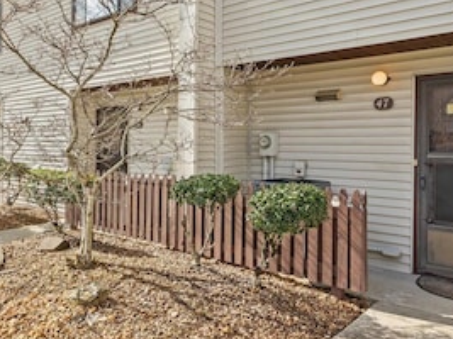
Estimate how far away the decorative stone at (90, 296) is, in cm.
398.2
